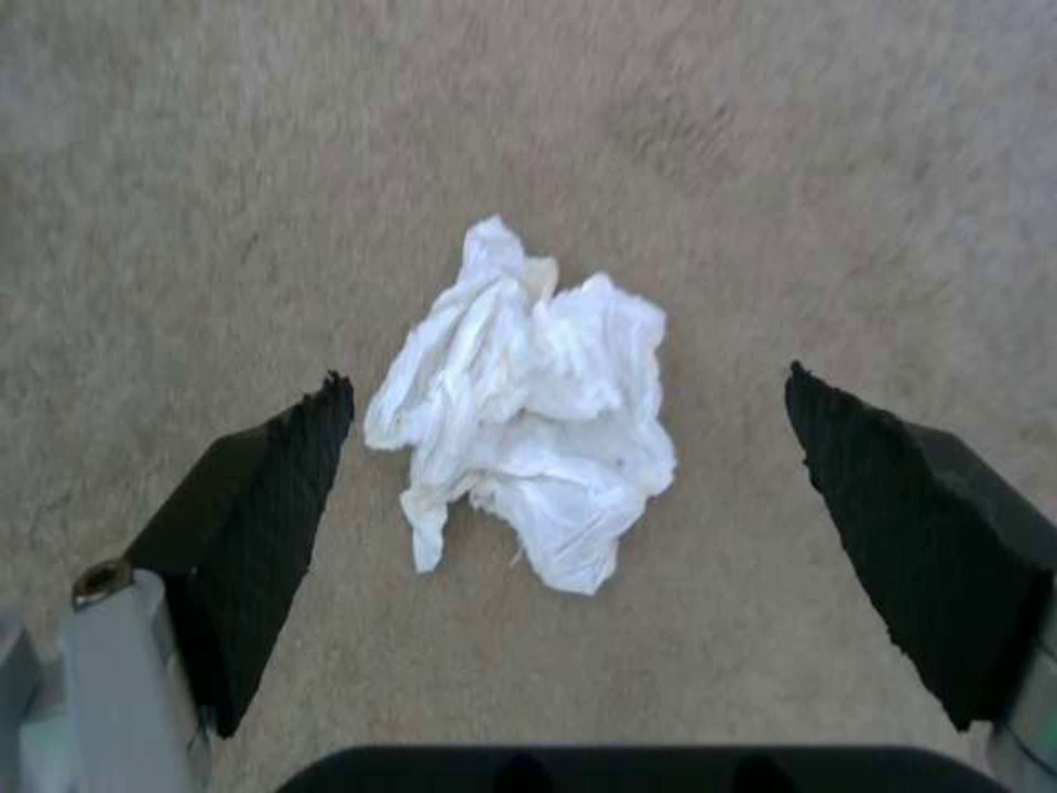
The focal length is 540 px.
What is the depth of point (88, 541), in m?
0.193
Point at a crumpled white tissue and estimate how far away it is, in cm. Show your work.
Pixel: (529, 408)
Opposite edges: (396, 357), (647, 500)
Apparent size = sqrt((647 - 396)**2 + (500 - 357)**2) = 289 px
True size ~ 9.8 cm
Distance = focal length * true size / apparent size = 540 * 9.8 / 289 = 18.3 cm
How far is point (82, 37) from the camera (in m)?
0.209
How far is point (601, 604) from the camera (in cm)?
20.1
